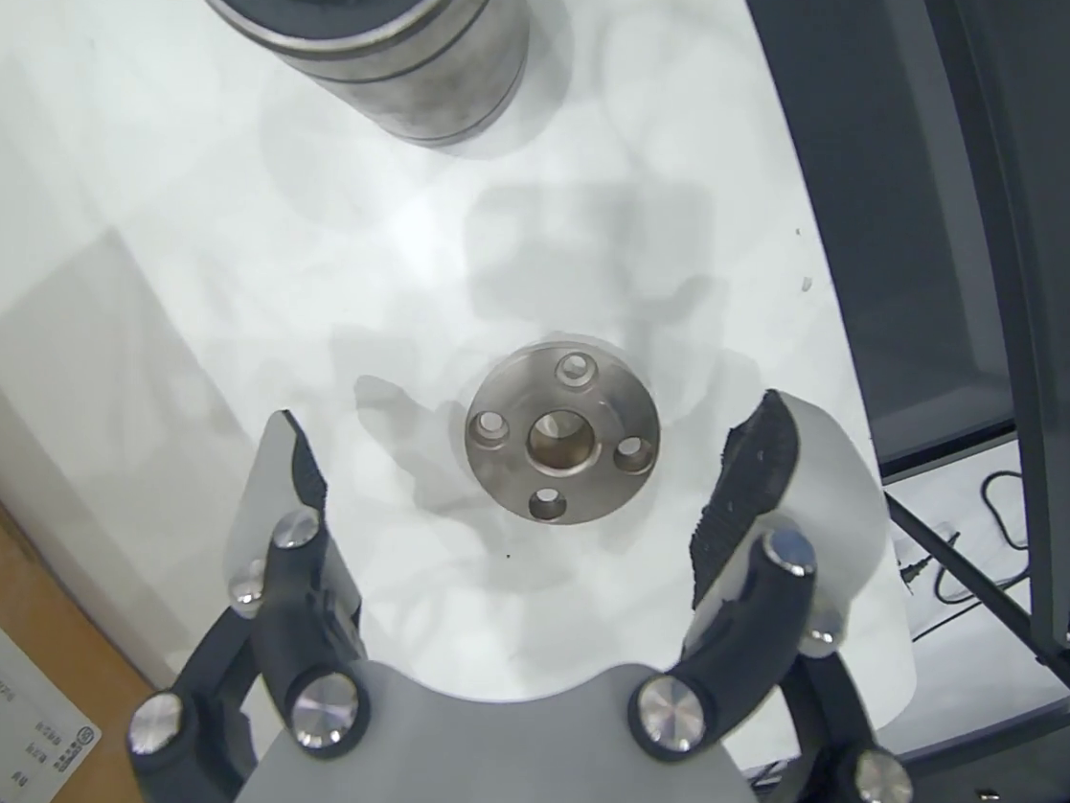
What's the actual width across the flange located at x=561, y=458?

Roughly 2 in.

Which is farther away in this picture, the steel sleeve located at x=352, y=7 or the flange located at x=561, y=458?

The flange.

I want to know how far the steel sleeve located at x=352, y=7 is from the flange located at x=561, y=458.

Roughly 4 in.

